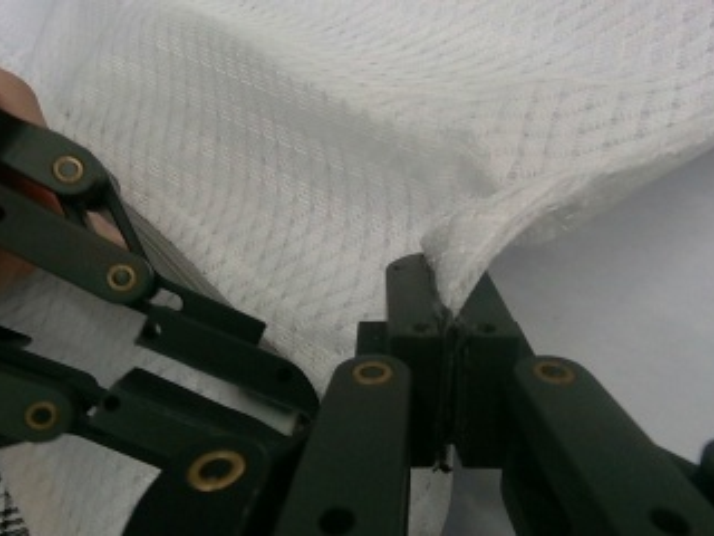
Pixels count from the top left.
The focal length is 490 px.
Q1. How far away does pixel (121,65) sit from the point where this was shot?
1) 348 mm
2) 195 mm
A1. 2

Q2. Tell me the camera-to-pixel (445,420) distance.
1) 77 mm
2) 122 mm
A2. 1

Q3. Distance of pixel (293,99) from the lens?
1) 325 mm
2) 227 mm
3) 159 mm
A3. 3

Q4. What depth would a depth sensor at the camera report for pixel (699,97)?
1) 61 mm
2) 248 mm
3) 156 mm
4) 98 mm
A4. 4

